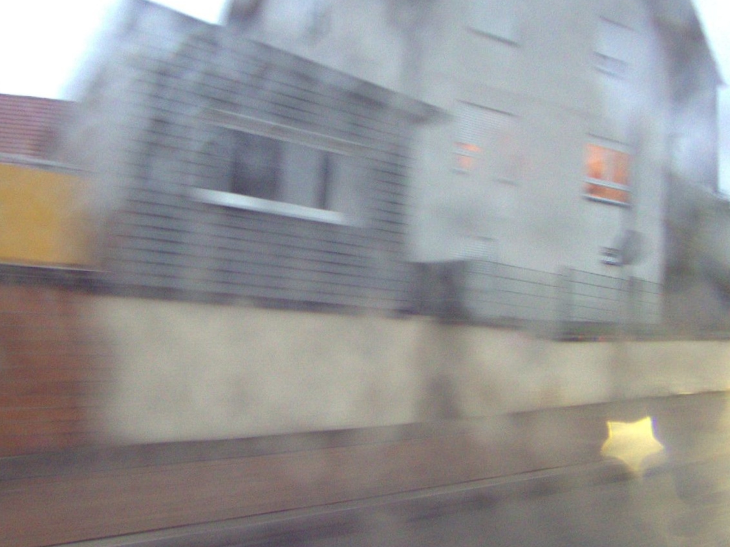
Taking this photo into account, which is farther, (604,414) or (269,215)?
(604,414)

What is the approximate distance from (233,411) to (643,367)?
8.82m

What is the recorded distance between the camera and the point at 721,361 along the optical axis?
15.0m

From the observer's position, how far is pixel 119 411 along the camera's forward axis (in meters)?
6.14

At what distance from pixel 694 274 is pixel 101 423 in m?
17.1

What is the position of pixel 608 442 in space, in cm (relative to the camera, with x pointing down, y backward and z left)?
(189, -767, -278)

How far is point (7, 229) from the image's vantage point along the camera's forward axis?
5.73m

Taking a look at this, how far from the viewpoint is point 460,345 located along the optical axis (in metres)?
9.45

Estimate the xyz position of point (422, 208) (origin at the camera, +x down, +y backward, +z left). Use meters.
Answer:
(-1.28, -13.69, -1.16)

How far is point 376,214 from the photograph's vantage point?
27.1 ft

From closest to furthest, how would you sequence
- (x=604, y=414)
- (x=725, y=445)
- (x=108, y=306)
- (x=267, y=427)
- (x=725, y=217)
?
(x=108, y=306) < (x=267, y=427) < (x=725, y=445) < (x=604, y=414) < (x=725, y=217)

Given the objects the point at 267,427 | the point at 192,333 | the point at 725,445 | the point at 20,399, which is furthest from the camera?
the point at 725,445

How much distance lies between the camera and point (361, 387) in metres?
7.97

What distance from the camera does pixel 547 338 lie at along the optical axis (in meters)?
10.7

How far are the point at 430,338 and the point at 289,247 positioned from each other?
3.36m

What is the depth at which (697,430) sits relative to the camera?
8666mm

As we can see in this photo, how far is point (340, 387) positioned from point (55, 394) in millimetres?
3358

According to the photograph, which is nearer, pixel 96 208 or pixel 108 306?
pixel 108 306

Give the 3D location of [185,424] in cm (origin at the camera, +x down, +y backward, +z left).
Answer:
(155, -654, 191)

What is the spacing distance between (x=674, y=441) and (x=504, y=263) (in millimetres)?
7003

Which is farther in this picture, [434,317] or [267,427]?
[434,317]

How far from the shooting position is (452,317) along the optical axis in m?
9.67

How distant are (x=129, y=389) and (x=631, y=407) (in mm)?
7965
